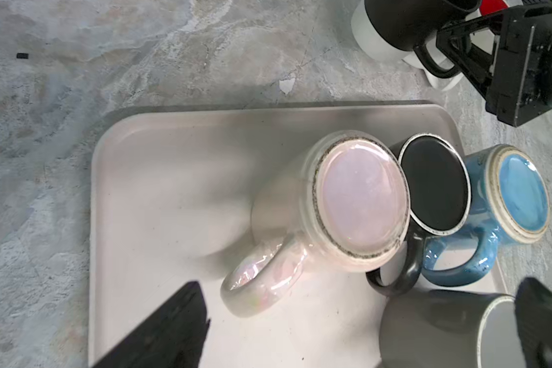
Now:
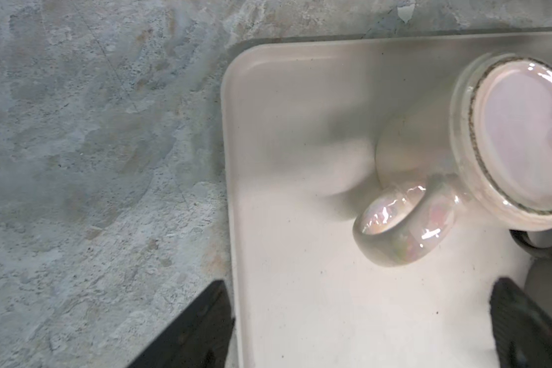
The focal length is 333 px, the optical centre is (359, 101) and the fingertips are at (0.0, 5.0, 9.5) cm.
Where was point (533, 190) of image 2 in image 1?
[361, 240]
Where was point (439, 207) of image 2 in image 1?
[291, 259]
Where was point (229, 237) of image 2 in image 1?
[88, 309]
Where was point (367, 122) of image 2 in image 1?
[245, 185]
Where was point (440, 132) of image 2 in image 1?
[293, 197]
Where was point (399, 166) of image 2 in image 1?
[269, 225]
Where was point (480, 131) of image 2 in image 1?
[321, 195]
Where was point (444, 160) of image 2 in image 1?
[296, 220]
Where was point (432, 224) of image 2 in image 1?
[283, 275]
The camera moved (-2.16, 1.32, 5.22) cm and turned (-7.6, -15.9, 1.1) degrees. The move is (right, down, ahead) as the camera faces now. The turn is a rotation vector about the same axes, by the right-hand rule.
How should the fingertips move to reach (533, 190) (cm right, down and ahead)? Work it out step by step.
In image 1: (361, 240)
Lens distortion: small
Without the rotation = (361, 240) rotated by (7.6, 15.9, -1.1) degrees = (456, 194)
Shift in x = 456 - 533 = -77 px
Pixels from centre = 456 - 359 = 97 px
Depth = (focal length * move right - pixels from centre * move ahead) / shift = (333 * (-2.16) - 97 * 5.22) / (-77) = (-719.28 - 506.34) / (-77) = -1225.62 / (-77) = 15.9 cm
Right of the camera: about 8.3 cm
Down from the camera: about 4.0 cm
From the fingertips = (right, down, depth) - fingertips = (8.3, 4.0, 15.9) - (0.0, 5.0, 9.5) = (8.3, -1.0, 6.4) cm
Between the fingers? no
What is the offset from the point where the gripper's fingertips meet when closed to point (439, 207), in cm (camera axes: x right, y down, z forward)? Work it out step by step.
In image 1: (291, 259)
Lens distortion: small
Without the rotation = (291, 259) rotated by (7.6, 15.9, -1.1) degrees = (388, 206)
Shift in x = 388 - 439 = -51 px
Pixels from centre = 388 - 359 = 29 px
Depth = (focal length * move right - pixels from centre * move ahead) / shift = (333 * (-2.16) - 29 * 5.22) / (-51) = (-719.28 - 151.38) / (-51) = -870.66 / (-51) = 17.1 cm
Right of the camera: about 4.1 cm
Down from the camera: about 5.1 cm
From the fingertips = (right, down, depth) - fingertips = (4.1, 5.1, 17.1) - (0.0, 5.0, 9.5) = (4.1, 0.1, 7.6) cm
Between the fingers? no
